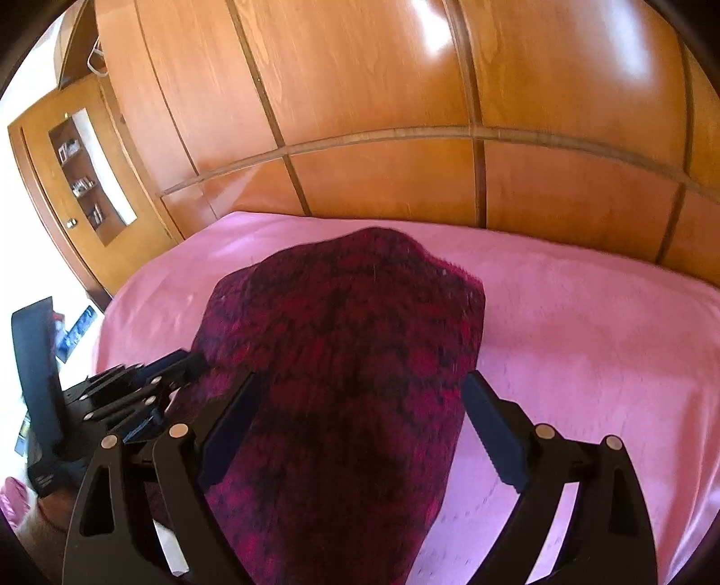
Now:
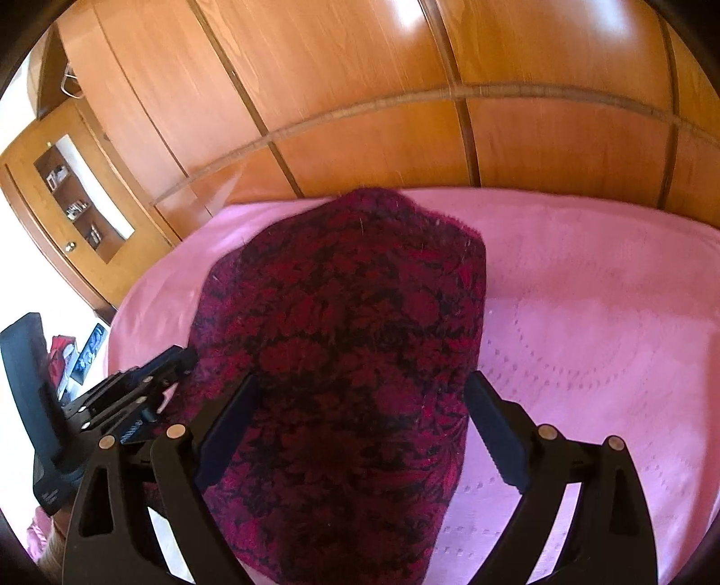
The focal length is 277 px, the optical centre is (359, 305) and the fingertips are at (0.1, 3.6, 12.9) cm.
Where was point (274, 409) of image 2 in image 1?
[279, 442]
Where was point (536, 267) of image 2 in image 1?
[531, 319]
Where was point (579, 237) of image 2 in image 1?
[576, 290]
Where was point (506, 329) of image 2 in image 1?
[496, 377]
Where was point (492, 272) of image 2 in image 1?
[488, 320]
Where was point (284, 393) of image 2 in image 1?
[290, 429]
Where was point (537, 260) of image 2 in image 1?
[533, 312]
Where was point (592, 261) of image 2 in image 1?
[584, 316]
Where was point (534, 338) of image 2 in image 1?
[520, 388]
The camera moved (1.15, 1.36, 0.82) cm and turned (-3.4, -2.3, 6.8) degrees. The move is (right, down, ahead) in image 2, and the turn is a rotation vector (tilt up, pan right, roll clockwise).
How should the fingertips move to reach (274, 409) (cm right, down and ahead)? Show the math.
Same point in image 1: (279, 442)
Lens distortion: noticeable, but triangulation still works here
With the camera's turn undone = (279, 442) rotated by (3.4, 2.3, -6.8) degrees = (308, 428)
Parallax in x = 308 − 274 = 34 px
Pixels from centre = 308 − 359 = -51 px
Depth = (focal length × move right − pixels from centre × move ahead) ÷ parallax = (277 × 1.15 − (-51) × 0.82) ÷ 34 = (318.55 − (-41.82)) ÷ 34 = 360.37 ÷ 34 = 10.6 cm
Right of the camera ≈ -3.5 cm
Down from the camera ≈ 4.4 cm
From the fingertips = (right, down, depth) − fingertips = (-3.5, 4.4, 10.6) − (0.1, 3.6, 12.9) = (-3.6, 0.8, -2.3) cm
Is that point where the fingertips would close? maybe
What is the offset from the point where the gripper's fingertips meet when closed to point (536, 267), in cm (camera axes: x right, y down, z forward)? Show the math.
Same point in image 1: (531, 319)
Lens distortion: too large to triangulate
Estimated depth ≈ 20.1 cm
Right of the camera ≈ 15.2 cm
Down from the camera ≈ -3.2 cm
From the fingertips = (right, down, depth) − fingertips = (15.2, -3.2, 20.1) − (0.1, 3.6, 12.9) = (15.1, -6.8, 7.2) cm
Is that point where the fingertips would close? no
